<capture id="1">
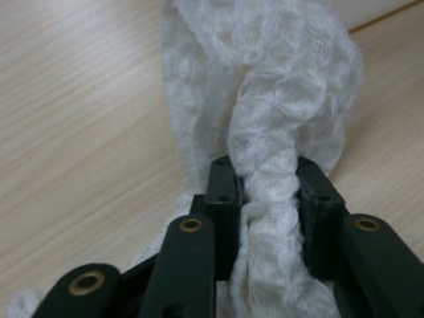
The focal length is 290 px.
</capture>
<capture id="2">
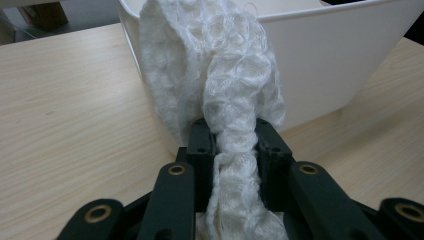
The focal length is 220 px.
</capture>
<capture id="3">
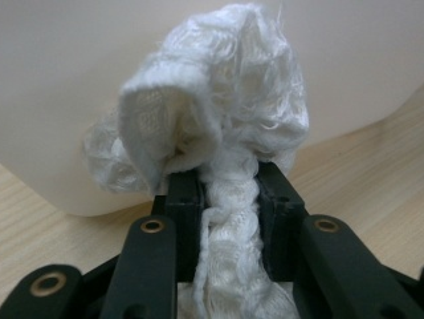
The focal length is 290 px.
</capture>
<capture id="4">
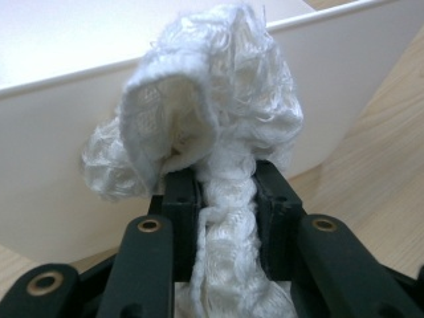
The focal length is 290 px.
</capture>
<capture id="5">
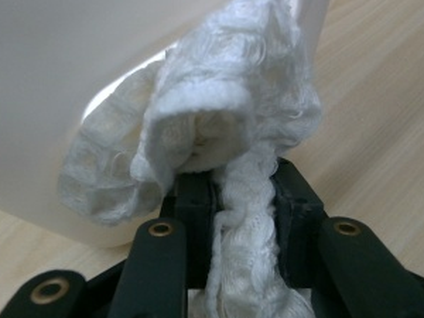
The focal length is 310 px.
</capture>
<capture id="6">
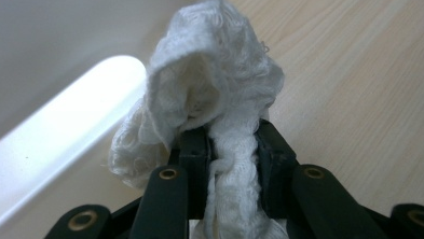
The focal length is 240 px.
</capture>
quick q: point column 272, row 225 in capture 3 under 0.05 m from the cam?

no

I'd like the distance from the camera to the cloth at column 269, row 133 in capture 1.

about 0.086 m

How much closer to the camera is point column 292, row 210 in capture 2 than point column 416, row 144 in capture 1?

0.045 m

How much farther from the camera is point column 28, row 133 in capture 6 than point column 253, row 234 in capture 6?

about 0.142 m

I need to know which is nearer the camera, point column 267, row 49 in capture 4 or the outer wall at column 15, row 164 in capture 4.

point column 267, row 49 in capture 4

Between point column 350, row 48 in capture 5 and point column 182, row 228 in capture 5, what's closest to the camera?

point column 182, row 228 in capture 5

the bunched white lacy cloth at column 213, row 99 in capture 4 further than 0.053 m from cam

yes

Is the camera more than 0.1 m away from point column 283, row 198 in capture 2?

no

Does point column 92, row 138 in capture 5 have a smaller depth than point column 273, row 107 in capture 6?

yes

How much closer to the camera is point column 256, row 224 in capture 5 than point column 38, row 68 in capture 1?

0.100 m

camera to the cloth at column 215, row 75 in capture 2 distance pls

about 0.086 m

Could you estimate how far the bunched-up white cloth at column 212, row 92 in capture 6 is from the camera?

about 0.083 m

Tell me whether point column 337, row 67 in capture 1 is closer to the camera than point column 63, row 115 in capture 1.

yes

